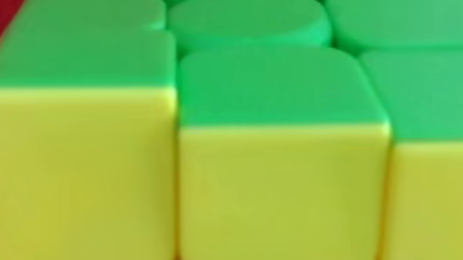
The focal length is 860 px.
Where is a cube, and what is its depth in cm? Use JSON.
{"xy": [284, 130], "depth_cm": 7.0}
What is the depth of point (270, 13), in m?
0.092
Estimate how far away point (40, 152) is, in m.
0.072
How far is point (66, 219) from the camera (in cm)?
7.4
